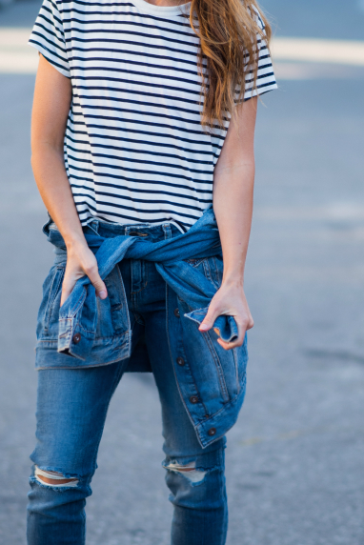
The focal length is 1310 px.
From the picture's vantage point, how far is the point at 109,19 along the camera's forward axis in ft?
8.98

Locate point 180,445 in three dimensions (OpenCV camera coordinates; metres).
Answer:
(0.00, 0.37, 2.84)

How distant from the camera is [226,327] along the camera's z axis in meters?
2.76

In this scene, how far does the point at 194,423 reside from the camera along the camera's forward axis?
9.10 ft

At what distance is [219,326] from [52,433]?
415mm

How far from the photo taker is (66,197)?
277cm

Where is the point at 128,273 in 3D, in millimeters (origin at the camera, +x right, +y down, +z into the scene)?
(-115, 3, 2796)

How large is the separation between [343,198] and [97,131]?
5.68 m

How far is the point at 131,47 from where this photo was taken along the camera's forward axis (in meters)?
2.73

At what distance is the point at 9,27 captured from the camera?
58.1ft

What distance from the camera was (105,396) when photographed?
9.17 feet

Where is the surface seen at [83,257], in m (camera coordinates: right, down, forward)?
(-0.20, -0.03, 2.72)

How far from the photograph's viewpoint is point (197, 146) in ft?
9.19

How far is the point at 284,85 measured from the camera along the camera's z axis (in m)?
13.2

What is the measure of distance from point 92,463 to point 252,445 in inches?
73.4

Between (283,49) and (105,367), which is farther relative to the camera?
(283,49)

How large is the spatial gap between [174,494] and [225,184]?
0.70m

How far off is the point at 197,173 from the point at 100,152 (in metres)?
0.21

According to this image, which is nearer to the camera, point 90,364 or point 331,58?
point 90,364

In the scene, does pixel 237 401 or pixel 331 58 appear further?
pixel 331 58

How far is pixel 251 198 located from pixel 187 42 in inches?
14.7
